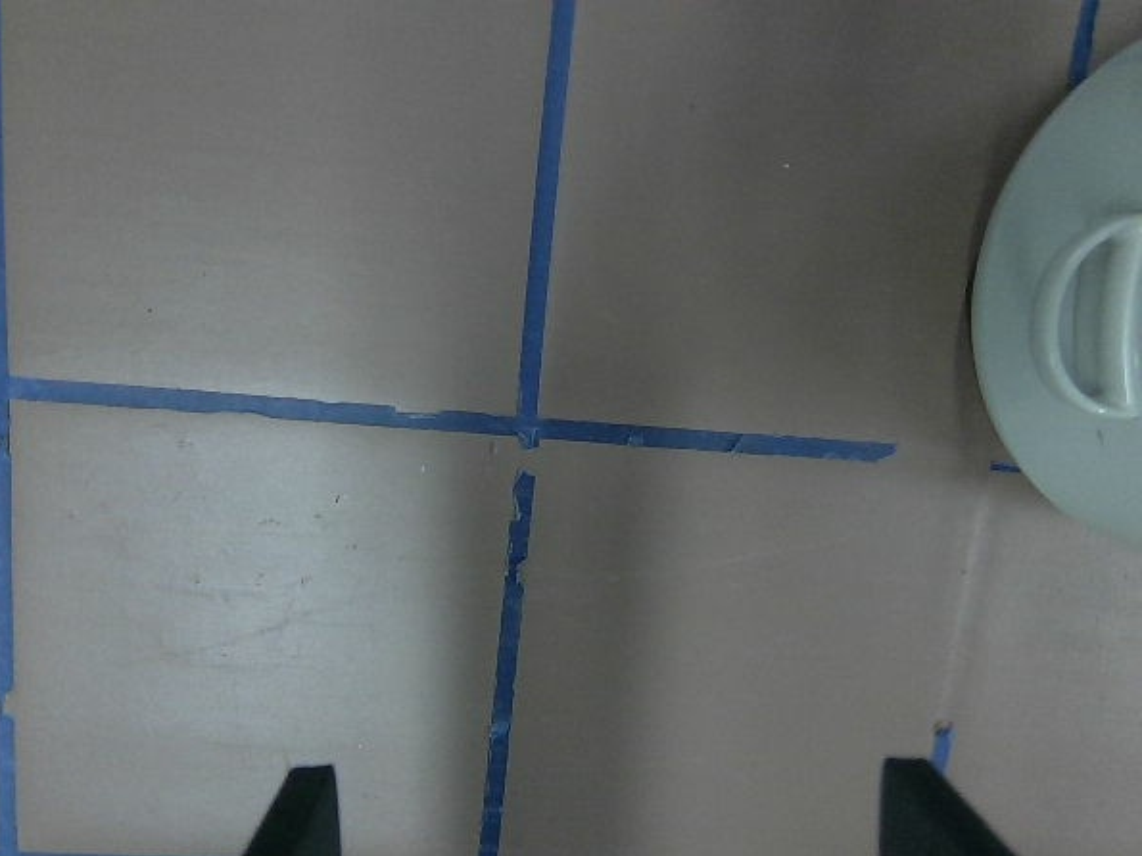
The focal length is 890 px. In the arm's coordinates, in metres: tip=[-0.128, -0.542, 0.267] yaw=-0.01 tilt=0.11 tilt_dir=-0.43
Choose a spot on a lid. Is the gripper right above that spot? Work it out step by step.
Lid: pixel (1058, 277)
Going straight down, the gripper lands at: (504, 495)
Offset right in the image ≈ 0.190 m
Offset up in the image ≈ 0.093 m
Image right, in the arm's axes = (cos(yaw), sin(yaw)) = (cos(-0.01), sin(-0.01)) = (1.000, -0.010)
Image up, in the arm's axes = (-sin(yaw), cos(yaw)) = (0.010, 1.000)
Move = offset right × image right + offset up × image up = 0.190 × (1.000, -0.010) + 0.093 × (0.010, 1.000) = (0.191, 0.091) m
Goal = tip + move = (-0.128, -0.542) + (0.191, 0.091) = (0.063, -0.451) m
Length of the move = √(0.191² + 0.091²) = 0.212 m
Lined up (within 0.02 m)? 0.212 ≥ 0.02, so no
